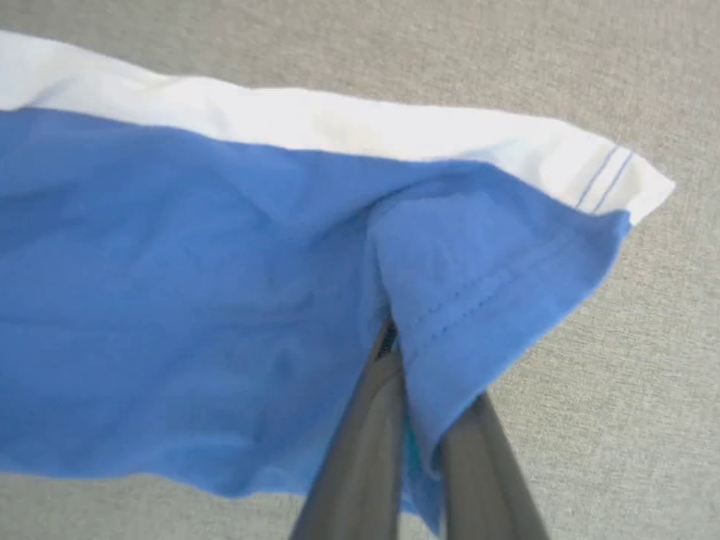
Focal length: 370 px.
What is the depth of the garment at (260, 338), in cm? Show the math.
Physical size ≈ 15.9 cm
Edge pixels: (234, 496), (302, 89)
Size in pixels = sqrt((302 - 234)^2 + (496 - 89)^2) = 413 px
Distance from the camera = focal length * physical size / size in pixels = 370 * 15.9 / 413 = 14.2 cm
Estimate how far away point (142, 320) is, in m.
0.135
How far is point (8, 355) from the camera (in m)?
0.131
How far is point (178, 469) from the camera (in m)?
0.141
